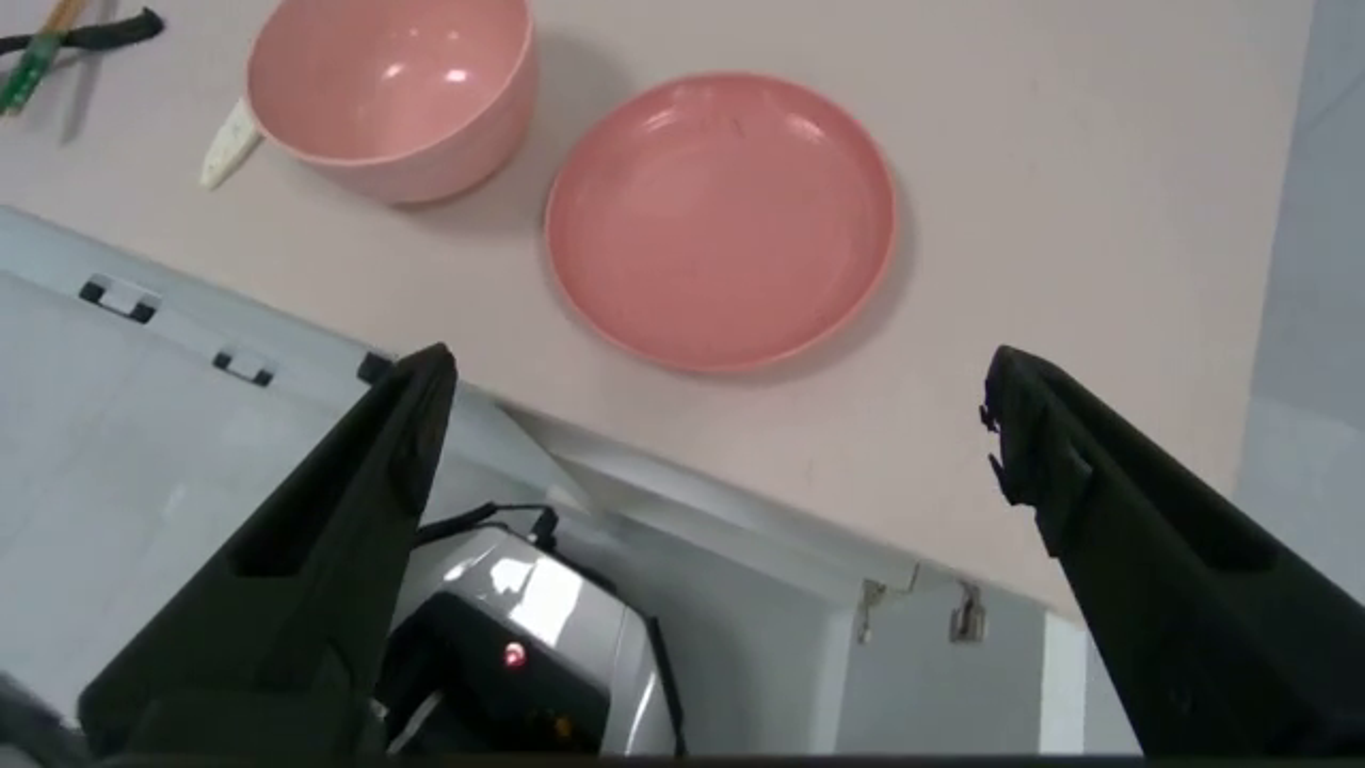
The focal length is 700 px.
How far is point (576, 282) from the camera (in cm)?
34.8
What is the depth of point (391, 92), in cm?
39.5
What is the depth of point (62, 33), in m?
0.455
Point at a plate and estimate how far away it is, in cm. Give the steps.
Position in the image: (721, 218)
Endpoints: (567, 299), (876, 145)
Size in the image = sqrt((876 - 567)**2 + (299 - 145)**2) = 345 px
Real size ~ 17.0 cm
Distance = focal length * real size / size in the image = 700 * 17.0 / 345 = 34.5 cm
